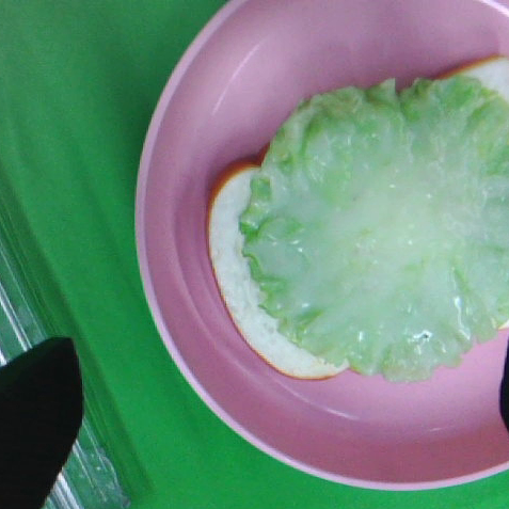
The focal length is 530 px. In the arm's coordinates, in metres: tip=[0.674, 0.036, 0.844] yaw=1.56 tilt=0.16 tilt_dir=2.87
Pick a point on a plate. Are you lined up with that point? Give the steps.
Plate: at (351, 429)
Where the gripper would land: (278, 271)
Gap right in the picture ≈ 0.034 m
Gap up in the picture ≈ -0.074 m
Picture right, in the arm's axes = (cos(yaw), sin(yaw)) = (cos(1.56), sin(1.56)) = (0.011, 1.000)
Picture up, in the arm's axes = (-sin(yaw), cos(yaw)) = (-1.000, 0.011)
Move = gap right × picture right + gap up × picture up = 0.034 × (0.011, 1.000) + (-0.074) × (-1.000, 0.011) = (0.074, 0.033) m
Target = tip + move = (0.674, 0.036) + (0.074, 0.033) = (0.748, 0.069) m
Distance to move = √(0.074² + 0.033²) = 0.081 m
Lined up (within 0.02 m)? 0.081 ≥ 0.02, so no
